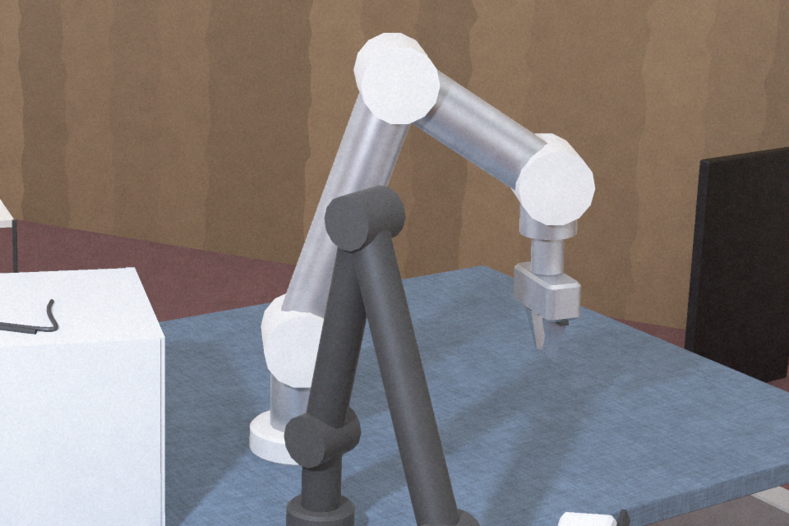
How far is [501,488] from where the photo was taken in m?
2.296

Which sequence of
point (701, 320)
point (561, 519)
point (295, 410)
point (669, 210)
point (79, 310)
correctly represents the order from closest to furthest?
point (561, 519)
point (79, 310)
point (295, 410)
point (701, 320)
point (669, 210)

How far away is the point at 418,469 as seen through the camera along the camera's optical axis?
1.968m

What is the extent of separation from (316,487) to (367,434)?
1.113ft

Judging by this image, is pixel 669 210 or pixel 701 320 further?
pixel 669 210

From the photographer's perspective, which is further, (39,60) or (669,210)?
(39,60)

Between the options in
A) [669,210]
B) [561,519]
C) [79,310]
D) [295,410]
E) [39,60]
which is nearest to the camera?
[561,519]

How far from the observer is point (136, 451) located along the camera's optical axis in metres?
2.076

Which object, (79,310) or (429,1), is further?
(429,1)

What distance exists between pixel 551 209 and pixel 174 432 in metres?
0.580

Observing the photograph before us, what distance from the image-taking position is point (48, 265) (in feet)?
18.408

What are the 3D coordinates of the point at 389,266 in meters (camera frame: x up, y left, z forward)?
(-0.004, 0.006, 1.993)

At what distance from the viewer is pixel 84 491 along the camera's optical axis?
2074 mm

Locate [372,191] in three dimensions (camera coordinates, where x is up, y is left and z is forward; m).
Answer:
(0.077, 0.024, 2.008)

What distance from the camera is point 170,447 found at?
2385 millimetres

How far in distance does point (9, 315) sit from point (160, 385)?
0.197 meters

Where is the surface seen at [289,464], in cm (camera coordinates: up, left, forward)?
(-25.4, 13.2, 233.7)

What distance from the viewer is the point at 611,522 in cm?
190.4

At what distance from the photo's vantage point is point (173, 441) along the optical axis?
2404 mm

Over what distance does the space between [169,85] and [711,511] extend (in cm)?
284.0

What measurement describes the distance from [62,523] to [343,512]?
31.7cm

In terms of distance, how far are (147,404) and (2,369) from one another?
0.543 feet

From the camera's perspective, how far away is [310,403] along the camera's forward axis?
2.097 metres
